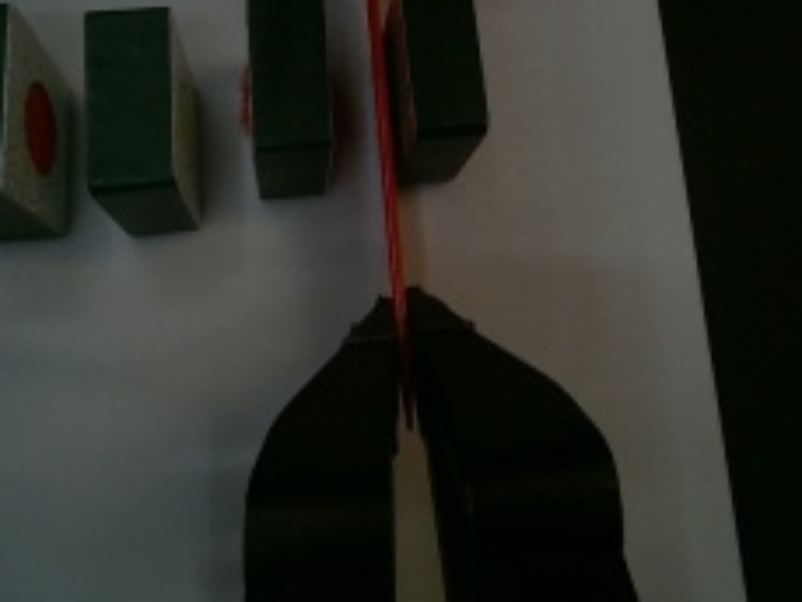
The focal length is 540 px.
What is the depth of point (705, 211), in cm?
17.6
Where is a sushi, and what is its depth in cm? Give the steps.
Location: (288, 89)
Edge pixels: (250, 89), (330, 86)
Apparent size = sqrt((330 - 250)^2 + (89 - 86)^2) = 80 px
Real size: about 1.9 cm
Depth = focal length * real size / apparent size = 540 * 1.9 / 80 = 12.8 cm
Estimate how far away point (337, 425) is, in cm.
8.4
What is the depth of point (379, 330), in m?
0.12
